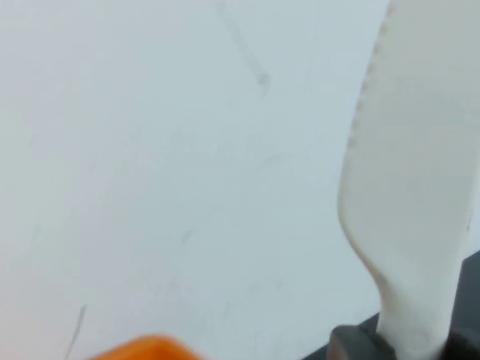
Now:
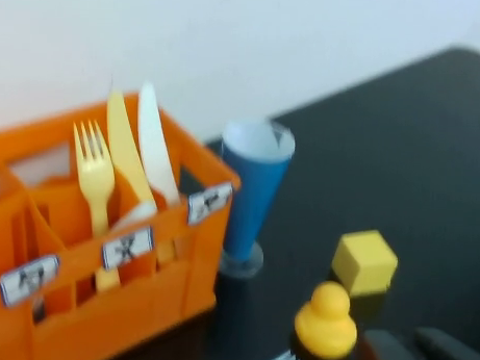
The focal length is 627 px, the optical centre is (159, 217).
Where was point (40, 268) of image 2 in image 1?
out of view
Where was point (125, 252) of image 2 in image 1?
out of view
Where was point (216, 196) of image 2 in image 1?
out of view
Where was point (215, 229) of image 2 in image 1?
out of view
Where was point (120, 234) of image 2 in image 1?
out of view
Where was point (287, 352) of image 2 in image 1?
out of view
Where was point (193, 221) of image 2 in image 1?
out of view
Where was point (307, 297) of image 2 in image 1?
out of view
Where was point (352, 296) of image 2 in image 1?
out of view
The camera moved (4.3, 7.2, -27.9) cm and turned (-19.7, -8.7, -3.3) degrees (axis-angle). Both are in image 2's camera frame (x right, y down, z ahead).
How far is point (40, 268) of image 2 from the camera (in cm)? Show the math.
In image 1: out of view, so can't triangulate
Estimated depth: about 36.9 cm
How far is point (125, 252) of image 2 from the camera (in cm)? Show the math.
In image 1: out of view, so can't triangulate
Estimated depth: about 41.4 cm
